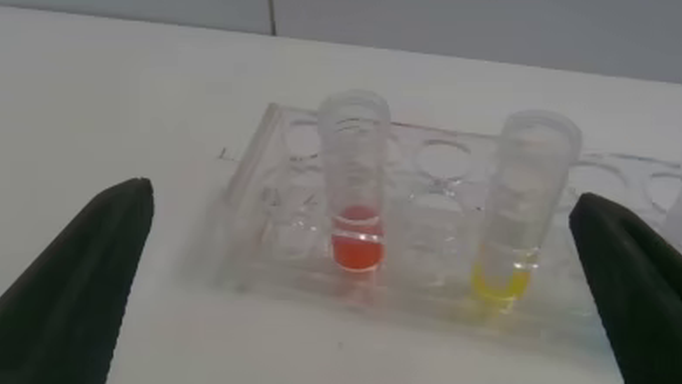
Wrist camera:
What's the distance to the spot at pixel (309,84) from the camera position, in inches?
Around 17.7 inches
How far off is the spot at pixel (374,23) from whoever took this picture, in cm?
Around 47.0 centimeters
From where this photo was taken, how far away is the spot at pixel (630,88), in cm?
Around 44.9 centimeters
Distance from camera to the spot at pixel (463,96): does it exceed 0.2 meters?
Yes
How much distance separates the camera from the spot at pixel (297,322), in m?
Around 0.304 meters
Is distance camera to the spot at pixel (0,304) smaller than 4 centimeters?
No
